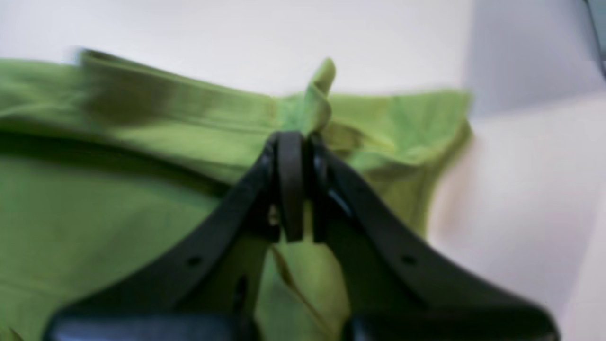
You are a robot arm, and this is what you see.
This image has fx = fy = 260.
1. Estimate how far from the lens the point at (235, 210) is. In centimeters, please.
7.5 centimeters
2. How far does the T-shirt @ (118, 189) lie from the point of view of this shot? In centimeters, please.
13.5 centimeters
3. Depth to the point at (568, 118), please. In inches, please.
7.0 inches
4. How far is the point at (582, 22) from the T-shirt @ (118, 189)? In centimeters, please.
35.2 centimeters
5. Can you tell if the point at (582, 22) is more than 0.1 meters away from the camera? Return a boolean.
true
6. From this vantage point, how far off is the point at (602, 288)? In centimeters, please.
15.0 centimeters
